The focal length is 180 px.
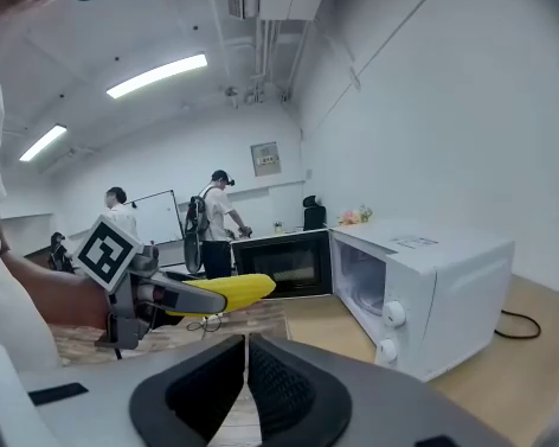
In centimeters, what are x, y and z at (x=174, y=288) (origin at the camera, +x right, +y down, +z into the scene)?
(-11.9, 7.4, 17.3)

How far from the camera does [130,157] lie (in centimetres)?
271.9

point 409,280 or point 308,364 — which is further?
point 409,280

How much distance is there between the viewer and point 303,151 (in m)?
3.152

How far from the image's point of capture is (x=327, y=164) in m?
2.385

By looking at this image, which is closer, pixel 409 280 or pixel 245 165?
pixel 409 280

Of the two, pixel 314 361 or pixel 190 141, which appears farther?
pixel 190 141

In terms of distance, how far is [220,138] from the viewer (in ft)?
9.770

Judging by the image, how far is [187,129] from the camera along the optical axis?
286.1cm

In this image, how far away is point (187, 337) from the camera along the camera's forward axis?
54.48 inches

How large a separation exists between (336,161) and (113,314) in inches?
91.42

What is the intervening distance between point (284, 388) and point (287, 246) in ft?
1.861

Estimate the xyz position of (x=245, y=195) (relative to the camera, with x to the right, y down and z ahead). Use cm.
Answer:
(-59.4, -51.6, 316.5)

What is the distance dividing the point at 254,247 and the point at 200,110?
3.386 metres

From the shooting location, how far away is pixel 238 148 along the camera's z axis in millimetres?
3047

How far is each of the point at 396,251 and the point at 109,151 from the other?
15.087 feet

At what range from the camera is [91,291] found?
132 mm

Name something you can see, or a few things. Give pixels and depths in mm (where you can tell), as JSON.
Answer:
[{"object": "corn", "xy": [249, 287], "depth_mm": 224}, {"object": "microwave", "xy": [435, 287]}]
